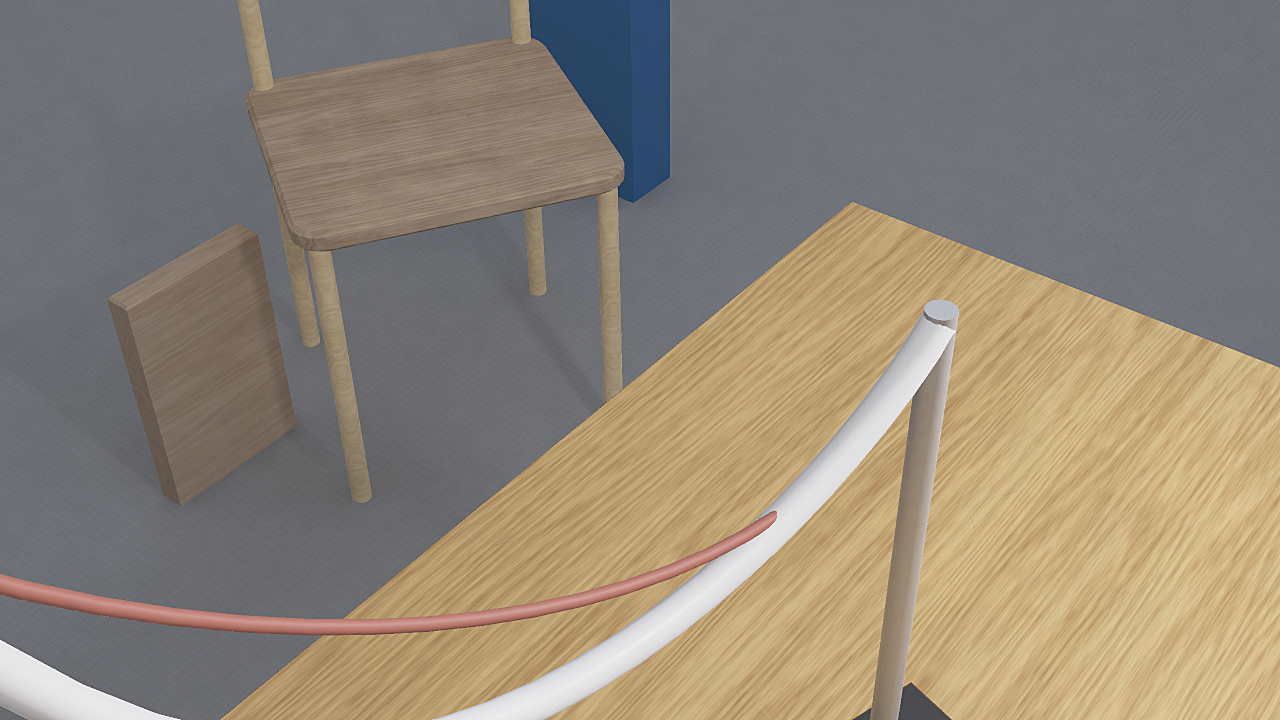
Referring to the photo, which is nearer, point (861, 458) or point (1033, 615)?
point (861, 458)

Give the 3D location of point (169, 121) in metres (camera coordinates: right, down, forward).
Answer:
(-0.922, -0.467, 3.003)

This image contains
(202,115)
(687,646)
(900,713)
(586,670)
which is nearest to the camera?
(586,670)

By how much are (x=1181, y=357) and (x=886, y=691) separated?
43.3 centimetres

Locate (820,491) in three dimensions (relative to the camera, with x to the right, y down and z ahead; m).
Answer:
(0.066, 0.048, 0.563)

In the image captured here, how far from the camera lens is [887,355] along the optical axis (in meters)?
1.01

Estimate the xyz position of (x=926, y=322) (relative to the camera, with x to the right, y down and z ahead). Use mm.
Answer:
(104, -14, 558)

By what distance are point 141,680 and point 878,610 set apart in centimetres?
134.7

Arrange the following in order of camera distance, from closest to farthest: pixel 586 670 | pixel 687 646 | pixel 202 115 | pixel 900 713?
pixel 586 670 < pixel 900 713 < pixel 687 646 < pixel 202 115

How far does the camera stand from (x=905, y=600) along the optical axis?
648 mm

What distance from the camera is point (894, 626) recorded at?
25.95 inches

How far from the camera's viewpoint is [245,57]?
320.6cm

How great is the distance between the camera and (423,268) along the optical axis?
2608mm

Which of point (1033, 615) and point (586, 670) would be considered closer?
point (586, 670)

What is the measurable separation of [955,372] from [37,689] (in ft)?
2.33

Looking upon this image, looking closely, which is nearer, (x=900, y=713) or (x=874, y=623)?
(x=900, y=713)

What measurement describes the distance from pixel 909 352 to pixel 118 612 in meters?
0.29

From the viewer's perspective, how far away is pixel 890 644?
0.67 metres

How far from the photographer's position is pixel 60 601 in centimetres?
38.5

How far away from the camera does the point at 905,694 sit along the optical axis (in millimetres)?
777

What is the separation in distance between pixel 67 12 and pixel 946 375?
3.22 meters

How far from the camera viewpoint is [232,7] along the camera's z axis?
11.116ft

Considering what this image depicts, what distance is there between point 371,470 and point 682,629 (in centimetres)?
171.4
